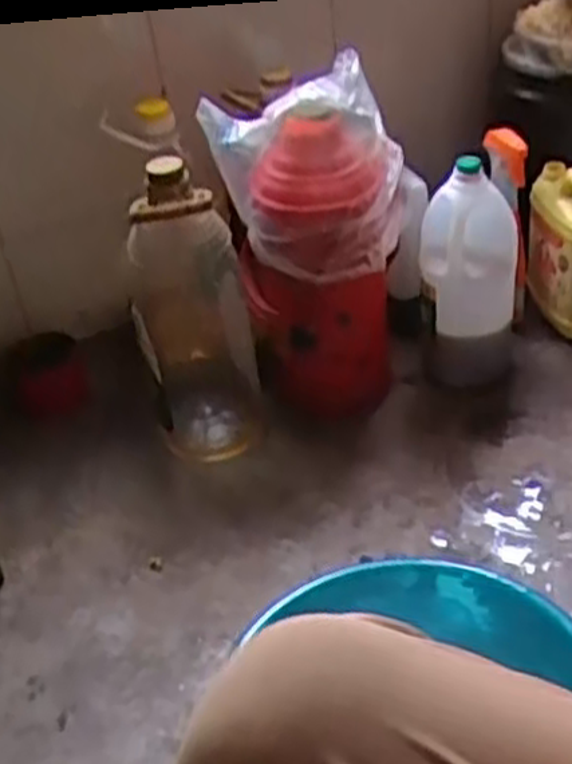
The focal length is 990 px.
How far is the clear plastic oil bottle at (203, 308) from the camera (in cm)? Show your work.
Endpoints: (156, 156), (217, 462)
Real size ~ 37.6 cm
Size in pixels = sqrt((217 - 156)**2 + (462 - 156)**2) = 312 px
Depth = focal length * real size / size in pixels = 990 * 37.6 / 312 = 119.3 cm
